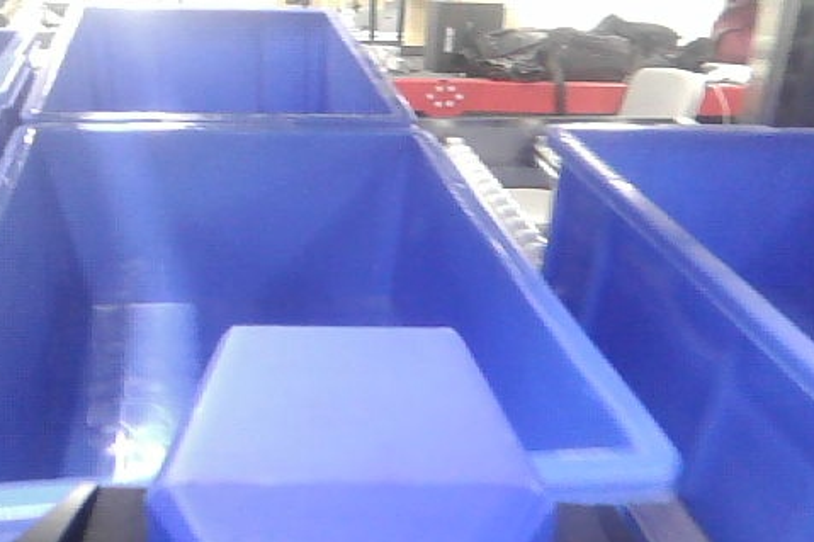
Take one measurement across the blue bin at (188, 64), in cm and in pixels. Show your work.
Actual size ≈ 32.9 cm
Endpoints: (46, 64), (374, 66)
Size in the image = √((374 − 46)² + (66 − 64)²) = 328 px
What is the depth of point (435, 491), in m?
0.086
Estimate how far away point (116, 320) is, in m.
0.759
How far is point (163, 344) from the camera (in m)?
0.733
